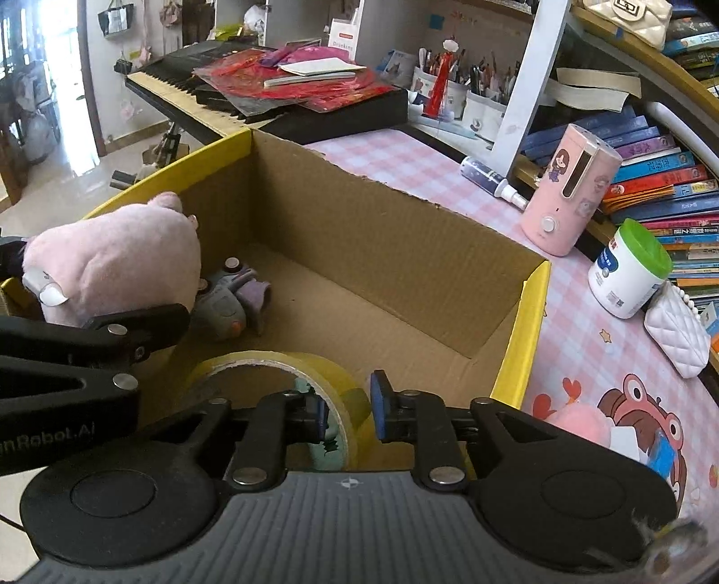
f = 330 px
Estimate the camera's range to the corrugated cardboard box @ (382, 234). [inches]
roughly 9.3 in

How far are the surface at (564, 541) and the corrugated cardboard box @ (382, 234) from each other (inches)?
roughly 8.7 in

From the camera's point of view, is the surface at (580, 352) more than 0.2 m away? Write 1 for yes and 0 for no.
1

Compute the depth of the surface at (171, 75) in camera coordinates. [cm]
roughly 70.0 cm

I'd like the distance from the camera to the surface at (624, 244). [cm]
roughly 30.0 cm

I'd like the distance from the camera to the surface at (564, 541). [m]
roughly 0.033 m

